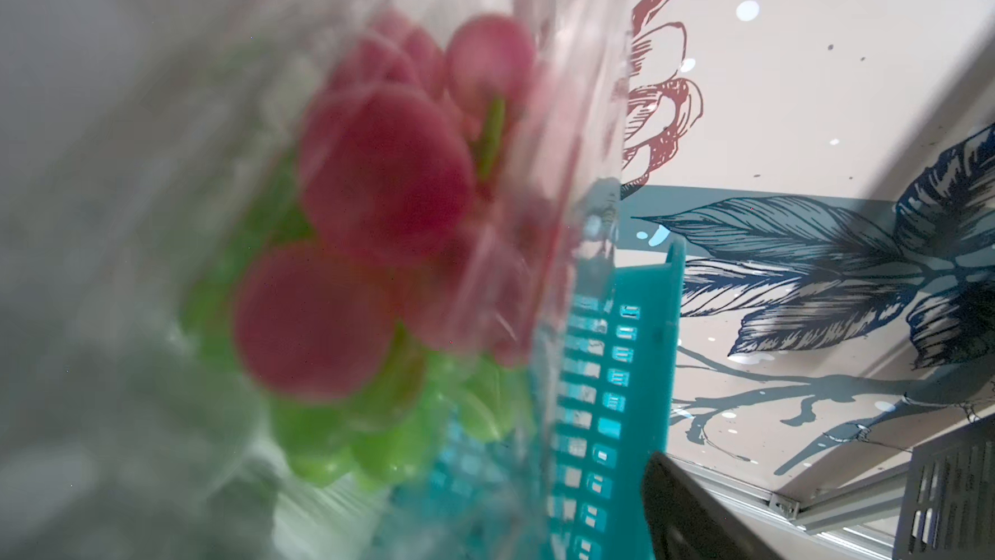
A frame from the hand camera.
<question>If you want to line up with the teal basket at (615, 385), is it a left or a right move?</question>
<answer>Right.</answer>
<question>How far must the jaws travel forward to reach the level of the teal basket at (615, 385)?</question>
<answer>5.9 centimetres.</answer>
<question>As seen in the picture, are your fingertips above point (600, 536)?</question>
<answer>Yes.</answer>
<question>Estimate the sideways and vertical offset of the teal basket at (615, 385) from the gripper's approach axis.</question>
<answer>6.9 centimetres right, 3.3 centimetres down.</answer>
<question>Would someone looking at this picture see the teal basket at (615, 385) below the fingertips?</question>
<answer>No.</answer>
